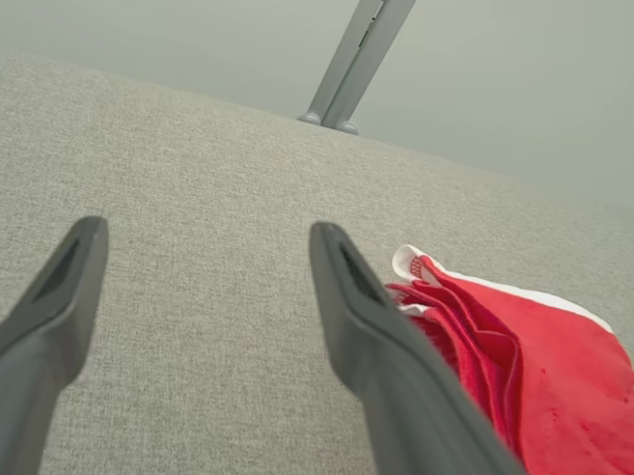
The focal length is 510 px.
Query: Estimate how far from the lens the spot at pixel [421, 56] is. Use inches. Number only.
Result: 29.9
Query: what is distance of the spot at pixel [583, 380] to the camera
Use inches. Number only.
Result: 12.2
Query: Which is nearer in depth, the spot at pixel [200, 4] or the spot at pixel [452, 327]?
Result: spot at pixel [452, 327]
